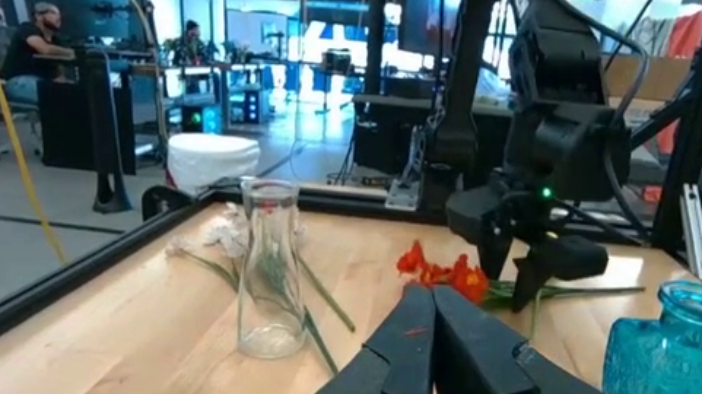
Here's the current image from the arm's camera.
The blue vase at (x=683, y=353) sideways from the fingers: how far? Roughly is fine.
My estimate is 155 millimetres right.

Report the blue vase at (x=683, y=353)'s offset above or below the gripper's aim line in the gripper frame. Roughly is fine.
A correction of 97 millimetres down.

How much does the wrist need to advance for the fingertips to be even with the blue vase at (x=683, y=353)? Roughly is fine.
The blue vase at (x=683, y=353): 128 millimetres.

